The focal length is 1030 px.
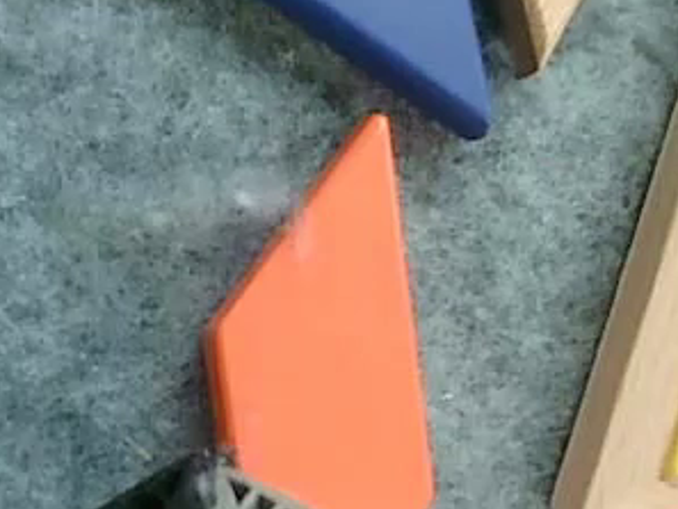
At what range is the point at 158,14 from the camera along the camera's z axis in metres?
0.126

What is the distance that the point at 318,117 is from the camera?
5.17 inches

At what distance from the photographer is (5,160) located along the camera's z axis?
0.119 metres

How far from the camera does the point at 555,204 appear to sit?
5.59 inches

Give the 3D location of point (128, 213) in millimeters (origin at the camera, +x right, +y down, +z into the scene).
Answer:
(-25, -5, 124)

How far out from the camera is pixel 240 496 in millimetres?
115

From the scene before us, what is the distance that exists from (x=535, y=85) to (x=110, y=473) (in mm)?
75

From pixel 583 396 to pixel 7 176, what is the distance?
0.080 meters

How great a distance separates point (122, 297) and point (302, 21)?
0.039 metres

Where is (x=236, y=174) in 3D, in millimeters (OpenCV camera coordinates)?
(-13, -10, 128)

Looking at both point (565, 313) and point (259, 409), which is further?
point (565, 313)

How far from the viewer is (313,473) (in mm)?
121

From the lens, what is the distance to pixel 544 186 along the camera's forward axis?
0.142 metres

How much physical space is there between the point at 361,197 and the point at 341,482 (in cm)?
3.4

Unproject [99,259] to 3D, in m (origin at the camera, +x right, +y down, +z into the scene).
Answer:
(-0.029, 0.000, 0.122)

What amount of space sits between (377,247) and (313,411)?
0.021 meters

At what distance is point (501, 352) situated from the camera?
139 mm

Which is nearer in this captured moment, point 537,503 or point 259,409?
point 259,409

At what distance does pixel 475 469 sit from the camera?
0.136 m

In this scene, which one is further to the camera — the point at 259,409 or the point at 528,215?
the point at 528,215

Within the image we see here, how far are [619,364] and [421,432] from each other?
0.030 m
